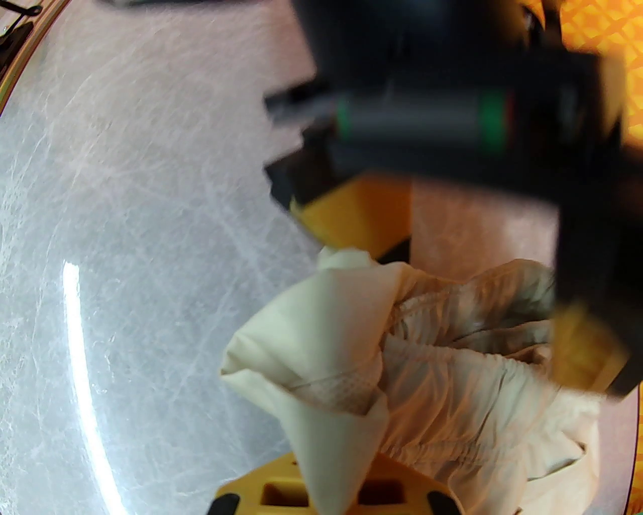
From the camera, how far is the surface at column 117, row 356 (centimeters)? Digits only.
13.5
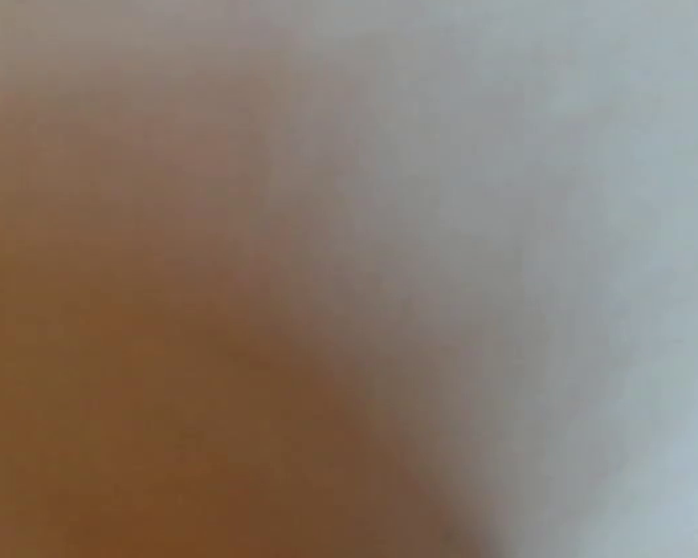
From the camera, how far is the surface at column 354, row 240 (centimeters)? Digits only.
7.8
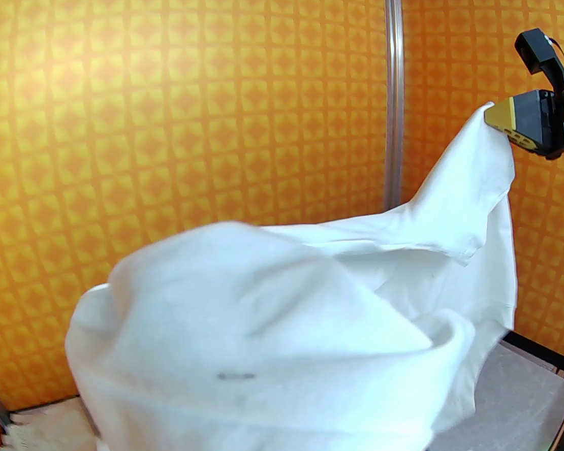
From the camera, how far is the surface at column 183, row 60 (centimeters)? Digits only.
54.1
